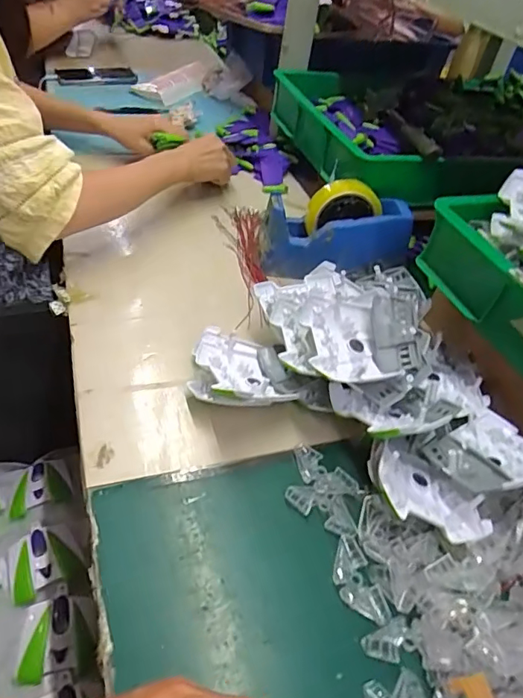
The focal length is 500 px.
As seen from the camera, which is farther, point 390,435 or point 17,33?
point 17,33

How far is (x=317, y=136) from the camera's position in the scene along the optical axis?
0.852 meters

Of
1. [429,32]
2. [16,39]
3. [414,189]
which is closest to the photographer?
[414,189]

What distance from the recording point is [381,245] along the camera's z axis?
2.242ft

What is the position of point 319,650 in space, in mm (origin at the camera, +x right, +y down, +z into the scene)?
(43, 219, 366)

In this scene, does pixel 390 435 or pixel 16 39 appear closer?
pixel 390 435

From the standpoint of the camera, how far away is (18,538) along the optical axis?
0.720 meters

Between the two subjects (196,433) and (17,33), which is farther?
(17,33)

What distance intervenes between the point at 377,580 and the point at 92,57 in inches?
54.32

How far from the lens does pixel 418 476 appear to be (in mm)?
454

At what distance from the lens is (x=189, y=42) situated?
1.428m

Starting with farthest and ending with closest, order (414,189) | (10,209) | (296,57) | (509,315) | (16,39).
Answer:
(296,57)
(16,39)
(414,189)
(10,209)
(509,315)

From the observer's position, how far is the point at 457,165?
70.0cm

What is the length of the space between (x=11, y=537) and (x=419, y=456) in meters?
0.591

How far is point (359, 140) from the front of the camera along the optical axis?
79.8cm

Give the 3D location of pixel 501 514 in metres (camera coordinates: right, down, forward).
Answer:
(0.210, 0.145, 0.440)

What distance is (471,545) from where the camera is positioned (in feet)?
1.323

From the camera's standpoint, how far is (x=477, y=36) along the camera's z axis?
999mm

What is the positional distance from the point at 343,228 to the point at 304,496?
36.0cm

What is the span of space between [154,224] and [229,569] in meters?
0.527

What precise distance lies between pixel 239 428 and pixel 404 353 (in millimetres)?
177

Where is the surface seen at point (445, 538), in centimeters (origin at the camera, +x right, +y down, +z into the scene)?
(15.0, 15.4, 41.1)

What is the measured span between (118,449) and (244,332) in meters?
0.212
